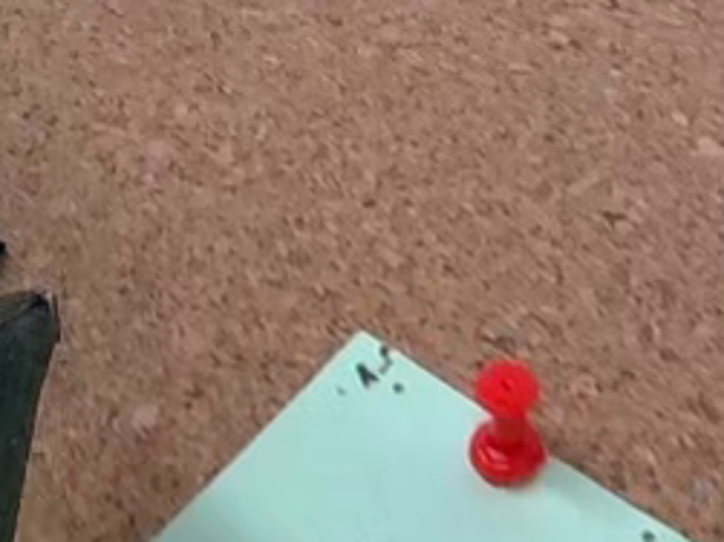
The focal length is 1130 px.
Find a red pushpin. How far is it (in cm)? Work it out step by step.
Position in the image: (509, 422)
Opposite edges: (509, 358), (509, 485)
Size in pixels = 485 - 358 = 127 px
True size ≈ 1.4 cm
Depth = focal length * true size / size in pixels = 1130 * 1.4 / 127 = 12.5 cm
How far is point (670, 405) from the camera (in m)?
0.129
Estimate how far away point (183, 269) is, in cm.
14.6
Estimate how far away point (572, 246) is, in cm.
14.5
